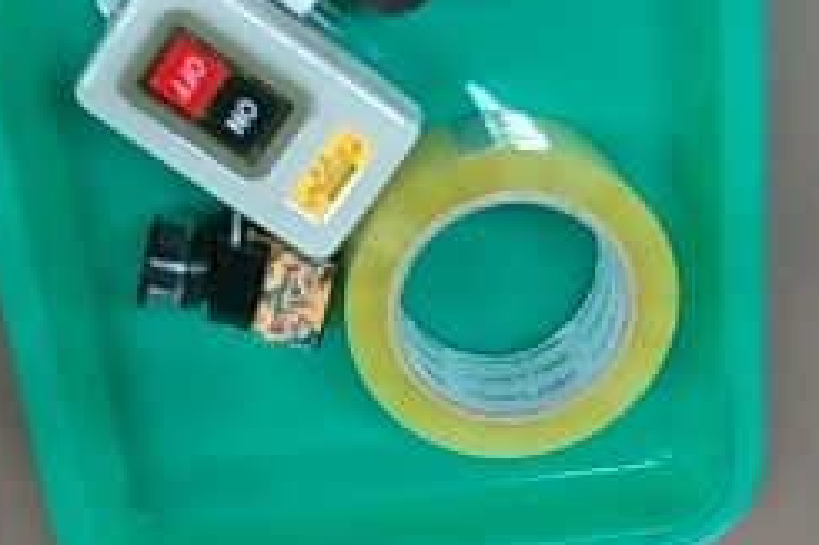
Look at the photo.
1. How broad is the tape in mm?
110 millimeters.
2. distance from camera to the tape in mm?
451 millimeters.
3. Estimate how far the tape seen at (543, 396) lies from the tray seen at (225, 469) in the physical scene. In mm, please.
129 millimeters.
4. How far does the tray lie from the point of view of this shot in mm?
502 millimeters.
